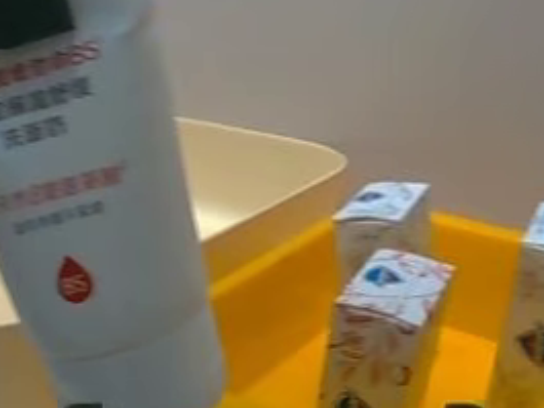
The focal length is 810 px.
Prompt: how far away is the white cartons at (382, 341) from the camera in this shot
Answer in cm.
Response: 30.9

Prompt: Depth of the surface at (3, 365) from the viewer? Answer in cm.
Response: 35.0

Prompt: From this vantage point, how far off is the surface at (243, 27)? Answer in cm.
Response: 62.0

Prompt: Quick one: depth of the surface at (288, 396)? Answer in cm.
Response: 43.0

